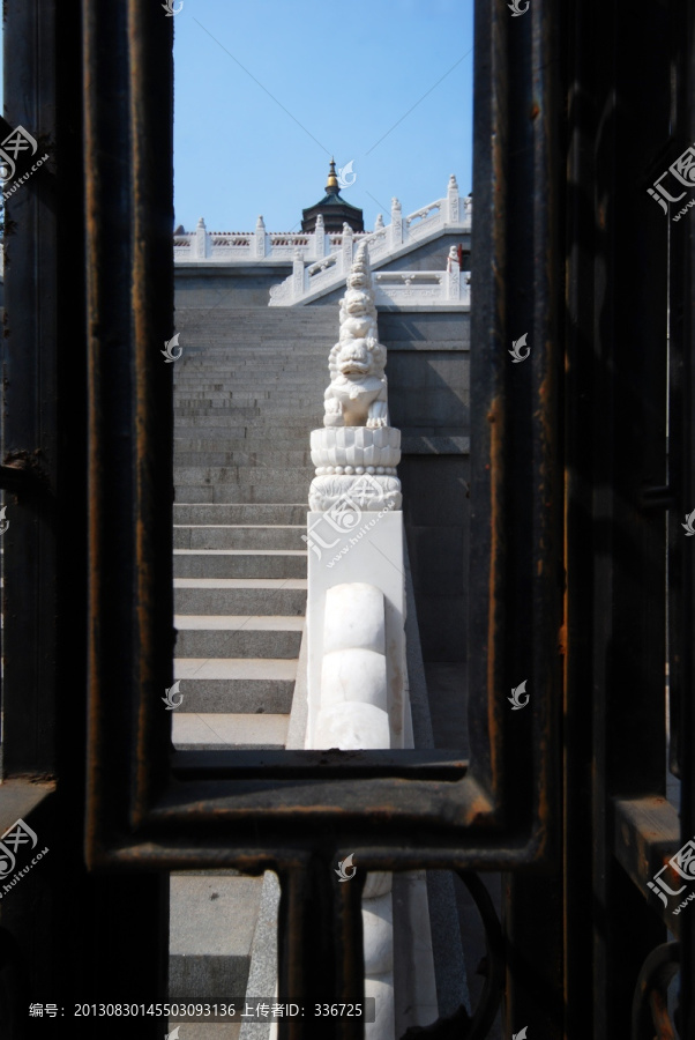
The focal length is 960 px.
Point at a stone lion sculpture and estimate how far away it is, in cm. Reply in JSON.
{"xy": [357, 385], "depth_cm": 350.0}
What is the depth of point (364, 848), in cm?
156.4
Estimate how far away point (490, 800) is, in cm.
154.9
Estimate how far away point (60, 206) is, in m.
1.623
